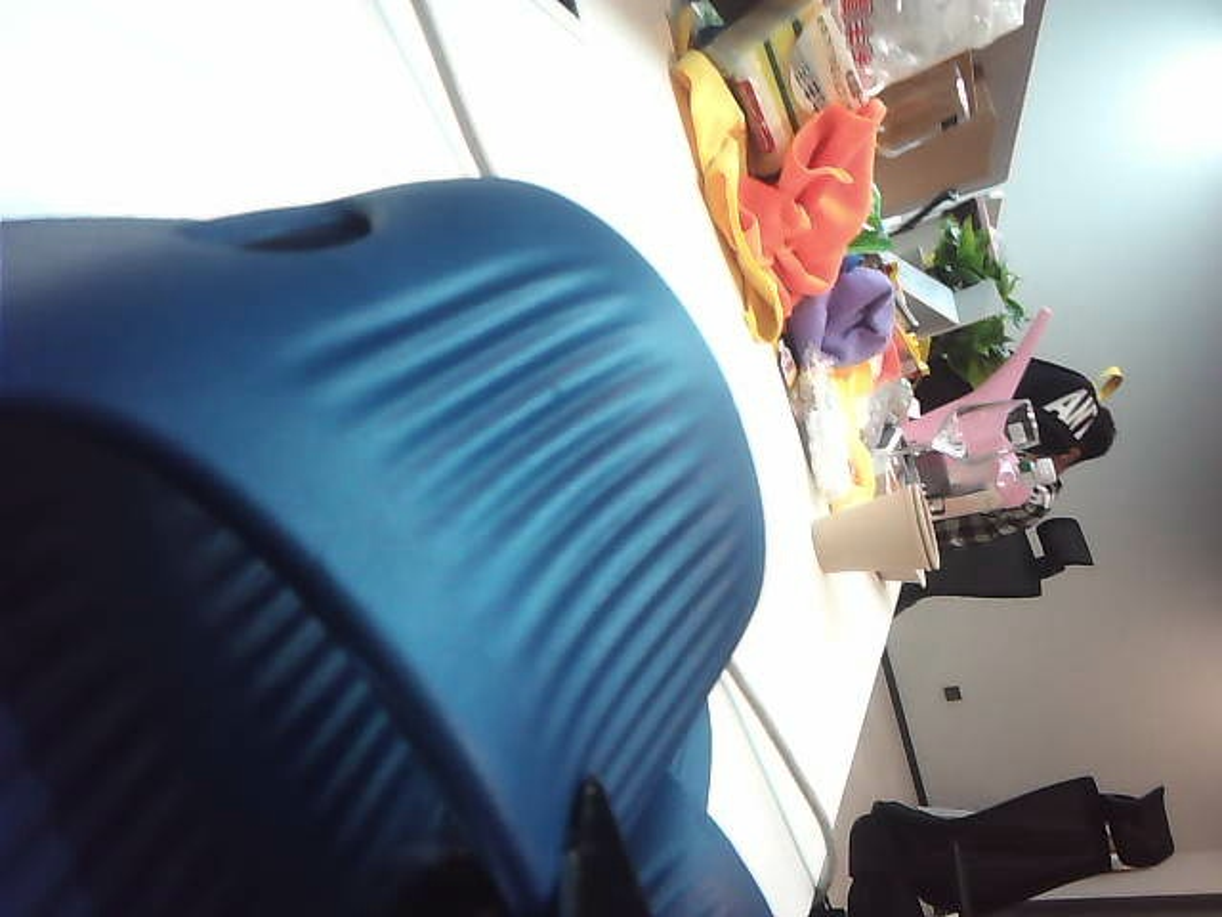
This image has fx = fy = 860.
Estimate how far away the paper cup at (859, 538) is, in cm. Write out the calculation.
True size ≈ 10.1 cm
Edges: (817, 547), (931, 525)
Apparent size = sqrt((931 - 817)^2 + (547 - 525)^2) = 116 px
Distance from the camera = focal length * true size / apparent size = 860 * 10.1 / 116 = 74.9 cm
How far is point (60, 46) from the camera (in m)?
0.189
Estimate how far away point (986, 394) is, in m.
1.381
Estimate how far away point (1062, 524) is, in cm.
335.5
